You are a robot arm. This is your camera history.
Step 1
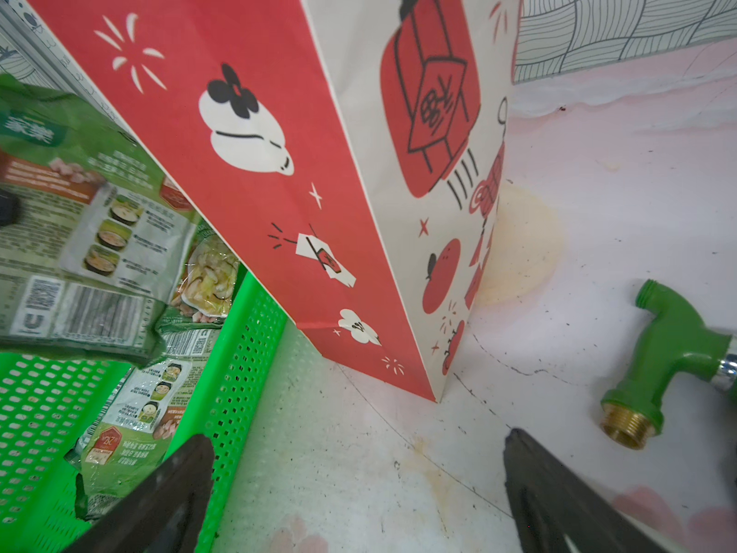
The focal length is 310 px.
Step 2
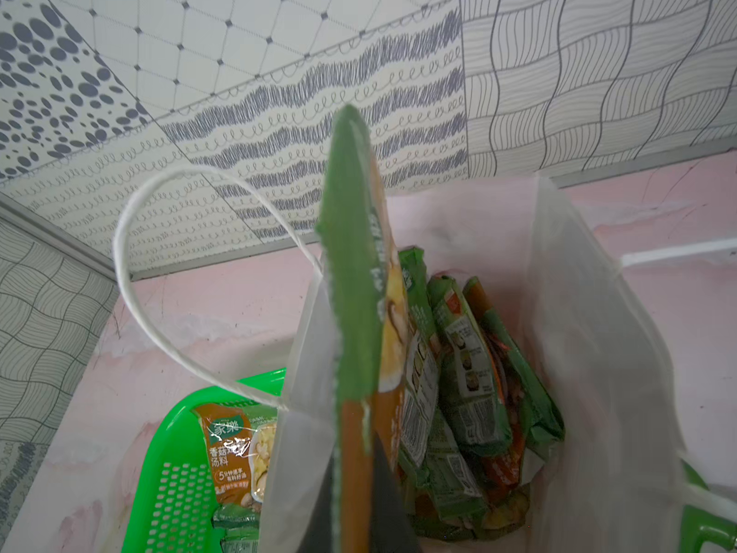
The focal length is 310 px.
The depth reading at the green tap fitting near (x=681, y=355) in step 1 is 0.19 meters.
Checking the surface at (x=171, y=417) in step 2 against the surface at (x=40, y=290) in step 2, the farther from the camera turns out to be the surface at (x=40, y=290) in step 2.
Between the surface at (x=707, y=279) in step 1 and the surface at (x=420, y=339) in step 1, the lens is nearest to the surface at (x=420, y=339) in step 1.
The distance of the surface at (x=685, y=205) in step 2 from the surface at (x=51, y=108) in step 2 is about 0.85 meters.
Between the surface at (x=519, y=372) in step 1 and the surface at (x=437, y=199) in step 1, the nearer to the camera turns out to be the surface at (x=437, y=199) in step 1.
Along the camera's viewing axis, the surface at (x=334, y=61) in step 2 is 0.36 meters out.
